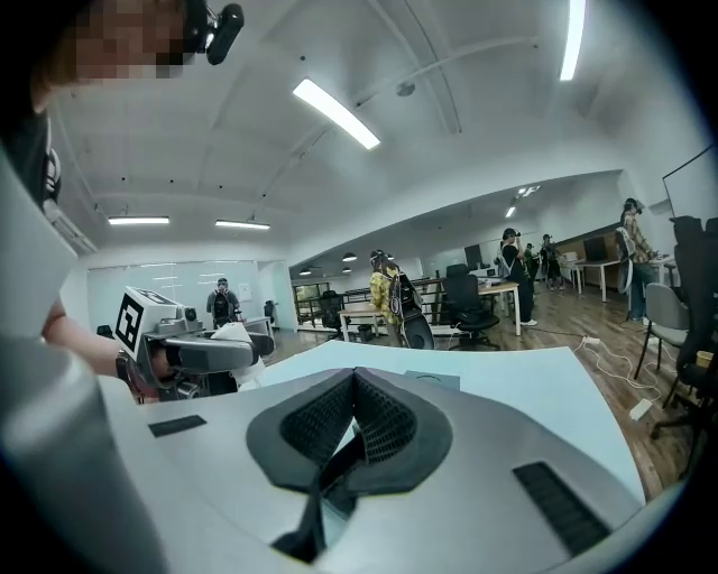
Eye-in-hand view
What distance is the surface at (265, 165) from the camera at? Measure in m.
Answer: 2.79
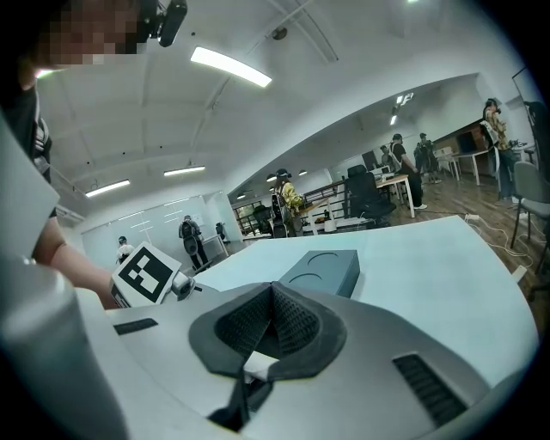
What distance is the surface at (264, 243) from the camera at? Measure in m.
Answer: 0.96
